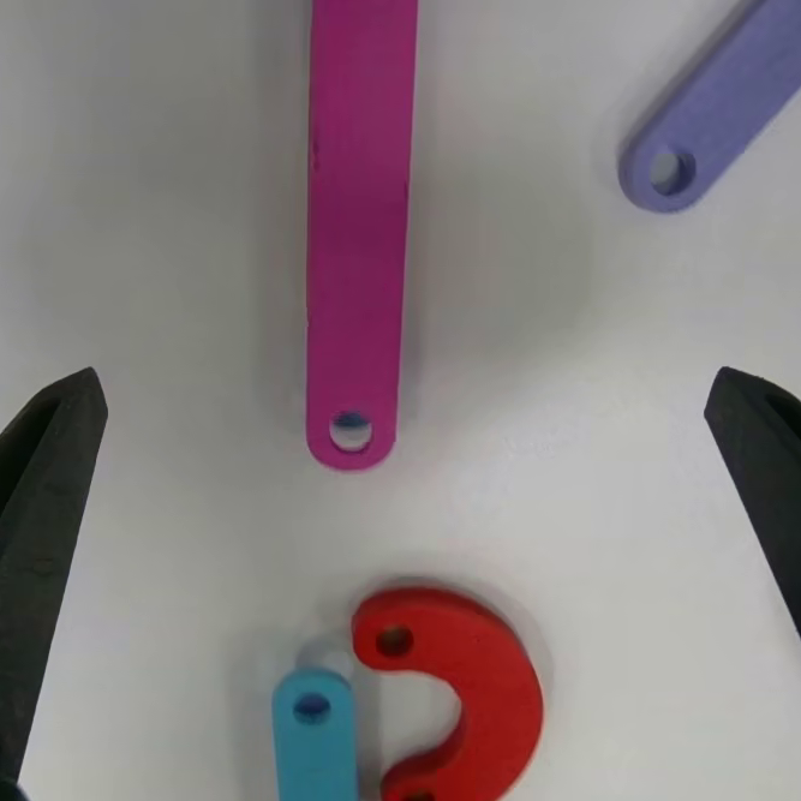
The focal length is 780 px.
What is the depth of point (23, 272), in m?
0.170
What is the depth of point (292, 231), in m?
0.170
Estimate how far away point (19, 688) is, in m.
0.089
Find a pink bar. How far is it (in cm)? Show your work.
Position in the image: (352, 368)
Edges: (308, 232), (406, 236)
Size in the image = √((406 - 308)² + (236 - 232)²) = 98 px
Actual size ≈ 2.0 cm
Distance from the camera = focal length · actual size / size in the image = 780 · 2.0 / 98 = 15.9 cm
